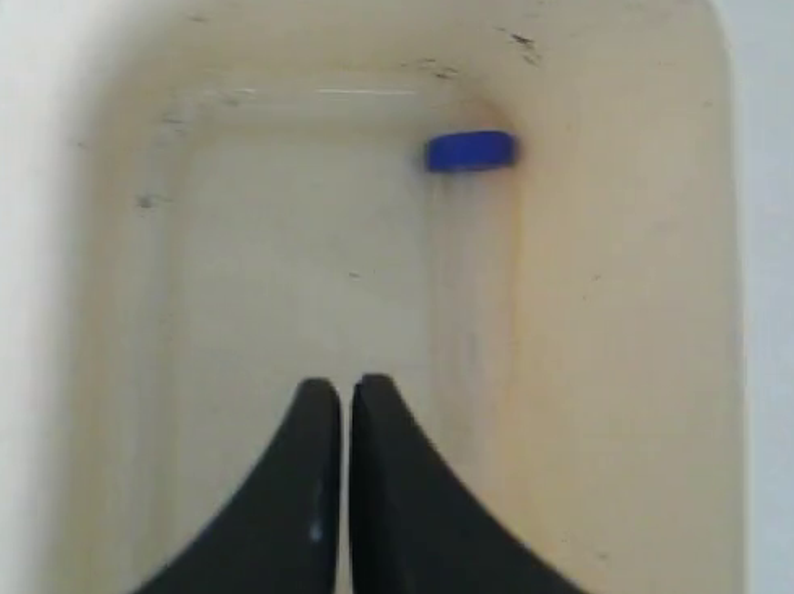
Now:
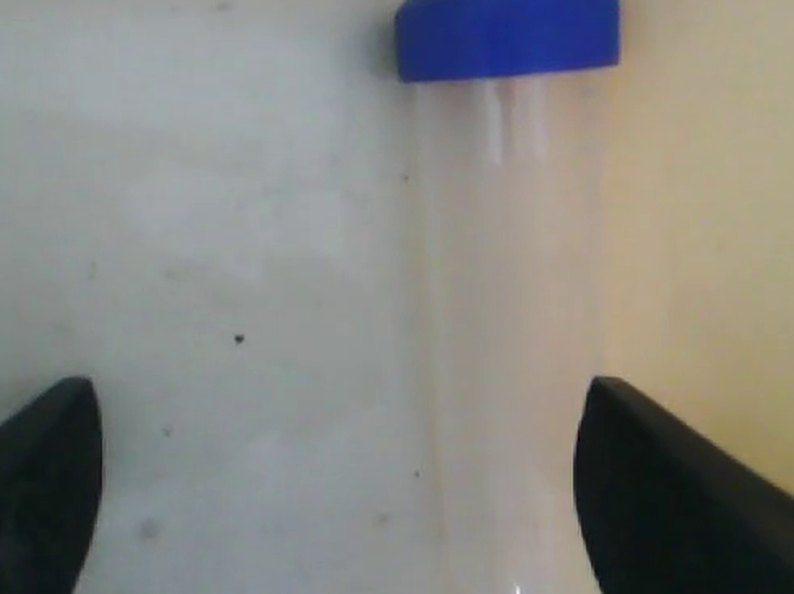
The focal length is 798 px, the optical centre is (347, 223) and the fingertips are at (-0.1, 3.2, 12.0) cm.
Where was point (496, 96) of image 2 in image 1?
[462, 178]
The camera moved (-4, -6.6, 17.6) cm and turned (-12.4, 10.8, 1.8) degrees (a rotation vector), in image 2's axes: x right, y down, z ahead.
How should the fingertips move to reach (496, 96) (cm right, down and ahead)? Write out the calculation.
In image 1: (462, 178)
Lens distortion: small
With the camera's turn undone = (462, 178) rotated by (12.4, -10.8, -1.8) degrees = (307, -1)
Parallax in x = 307 - 496 = -189 px
Pixels from centre = 307 - 347 = -40 px
Depth = (focal length * move right - pixels from centre * move ahead) / parallax = (798 * (-4) - (-40) * 17.6) / (-189) = (-3192 - (-704)) / (-189) = -2488 / (-189) = 13.2 cm
Right of the camera = (x - centre x) * depth / focal length = (496 - 347) * 13.2 / 798 = 2.5 cm
Down from the camera = (y - centre y) * depth / focal length = (96 - 223) * 13.2 / 798 = -2.1 cm
From the fingertips = (right, down, depth) - fingertips = (2.5, -2.1, 13.2) - (-0.1, 3.2, 12.0) = (2.6, -5.3, 1.2) cm
If I closed now, would that point be between the fingertips? no
